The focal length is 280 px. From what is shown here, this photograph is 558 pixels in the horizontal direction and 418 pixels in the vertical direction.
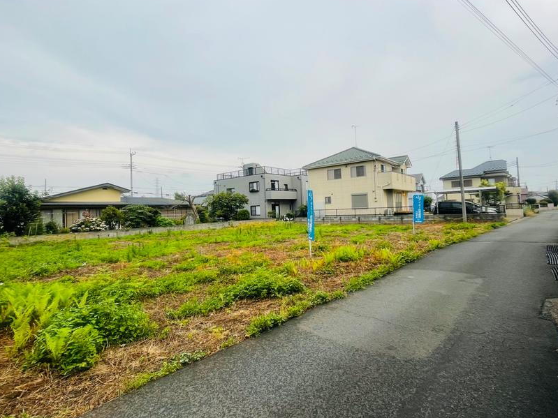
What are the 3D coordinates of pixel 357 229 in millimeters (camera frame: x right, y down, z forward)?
(4446, 1179, 16051)

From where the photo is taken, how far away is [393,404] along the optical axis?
87.0 inches

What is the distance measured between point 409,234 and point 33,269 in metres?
13.7

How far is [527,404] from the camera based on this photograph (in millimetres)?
2177

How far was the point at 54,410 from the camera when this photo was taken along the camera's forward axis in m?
2.24

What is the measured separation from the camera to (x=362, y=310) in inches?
167

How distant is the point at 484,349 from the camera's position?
300cm

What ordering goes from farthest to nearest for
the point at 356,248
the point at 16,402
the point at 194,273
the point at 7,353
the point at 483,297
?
the point at 356,248, the point at 194,273, the point at 483,297, the point at 7,353, the point at 16,402

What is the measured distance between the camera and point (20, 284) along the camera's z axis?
18.5 ft

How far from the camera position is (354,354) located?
2964 mm

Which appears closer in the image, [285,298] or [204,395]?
[204,395]

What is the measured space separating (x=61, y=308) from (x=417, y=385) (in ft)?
15.0

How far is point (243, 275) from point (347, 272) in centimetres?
232

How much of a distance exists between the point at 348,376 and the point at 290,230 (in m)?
13.9

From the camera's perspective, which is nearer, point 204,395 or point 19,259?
point 204,395

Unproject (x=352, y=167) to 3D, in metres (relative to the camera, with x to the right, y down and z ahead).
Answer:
(6.48, -3.72, 25.03)

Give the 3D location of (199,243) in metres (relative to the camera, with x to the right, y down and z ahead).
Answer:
(-3.47, 1.48, 12.26)

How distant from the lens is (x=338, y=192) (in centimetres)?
2597

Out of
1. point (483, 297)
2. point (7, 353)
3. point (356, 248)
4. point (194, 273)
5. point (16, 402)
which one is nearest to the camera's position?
point (16, 402)

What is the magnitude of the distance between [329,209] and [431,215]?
8.58 meters

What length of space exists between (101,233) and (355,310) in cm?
1619

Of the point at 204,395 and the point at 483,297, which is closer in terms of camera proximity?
the point at 204,395

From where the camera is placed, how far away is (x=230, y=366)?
2808 mm
